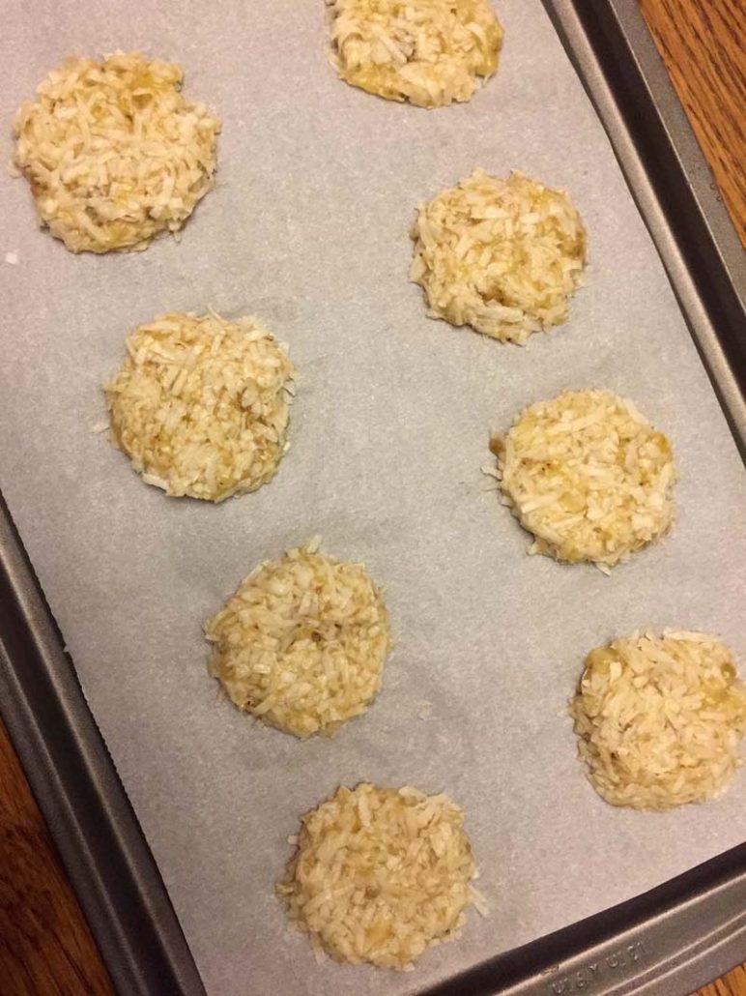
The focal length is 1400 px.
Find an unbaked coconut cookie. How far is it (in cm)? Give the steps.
Location: (114, 153)
Endpoints: (21, 170), (217, 129)
Apparent size = sqrt((217 - 21)**2 + (170 - 129)**2) = 200 px
Physical size ~ 6.8 cm
Distance from the camera = focal length * physical size / apparent size = 1400 * 6.8 / 200 = 47.6 cm
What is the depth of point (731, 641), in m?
0.49
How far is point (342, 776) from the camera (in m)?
0.47
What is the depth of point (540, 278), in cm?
48.6
